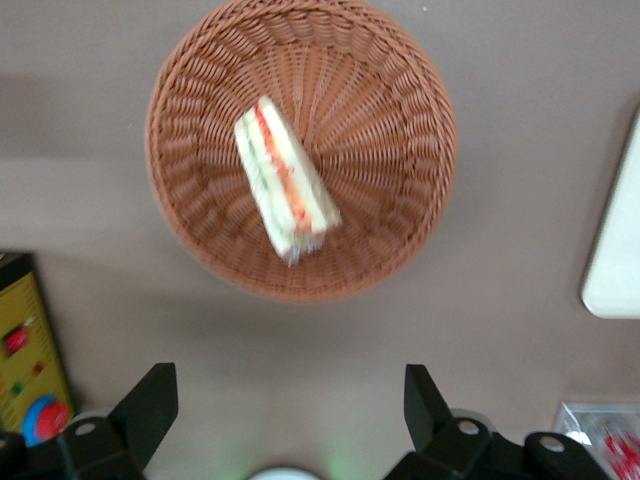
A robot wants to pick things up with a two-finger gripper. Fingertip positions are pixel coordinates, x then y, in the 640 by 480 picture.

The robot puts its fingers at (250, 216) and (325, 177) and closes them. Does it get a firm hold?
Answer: Yes

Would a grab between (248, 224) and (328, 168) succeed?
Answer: Yes

